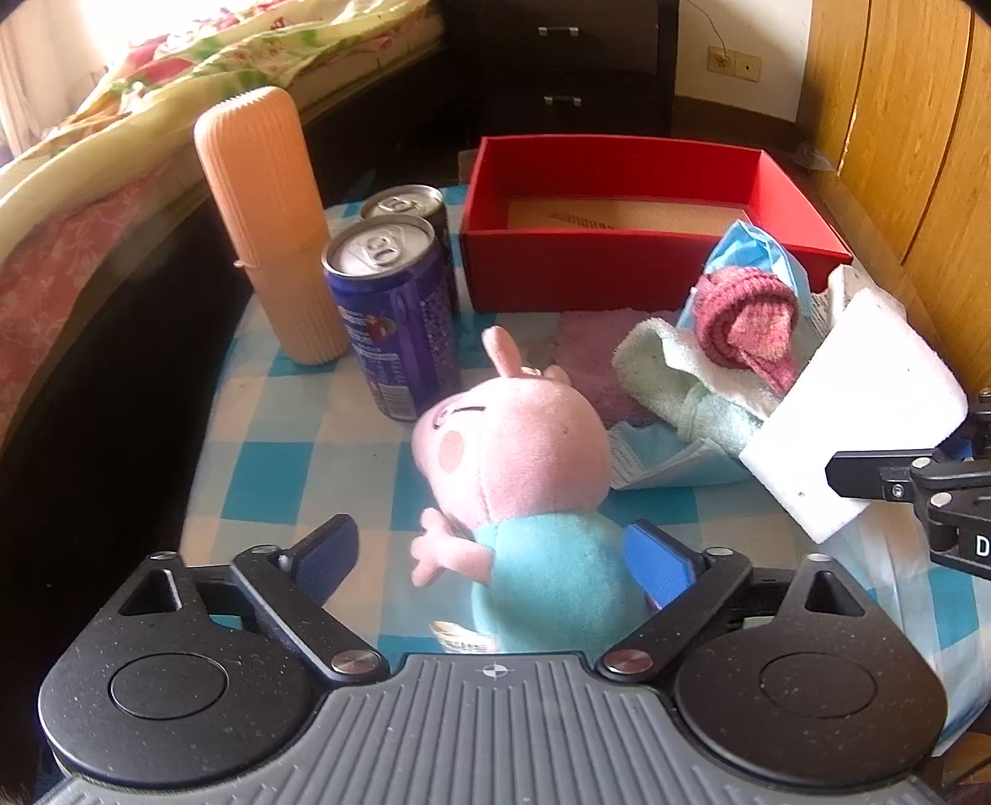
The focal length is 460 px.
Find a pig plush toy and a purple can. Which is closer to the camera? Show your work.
Pig plush toy: pixel (527, 477), depth ≈ 15.8 cm
Purple can: pixel (394, 316), depth ≈ 19.5 cm
Depths: 15.8 < 19.5
Closer to the camera: pig plush toy
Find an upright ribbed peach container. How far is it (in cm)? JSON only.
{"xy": [273, 230], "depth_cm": 20.9}
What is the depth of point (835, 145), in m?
0.751
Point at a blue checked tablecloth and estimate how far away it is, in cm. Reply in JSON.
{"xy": [273, 471], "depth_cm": 25.1}
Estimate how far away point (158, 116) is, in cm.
28.9
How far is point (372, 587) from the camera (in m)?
0.210
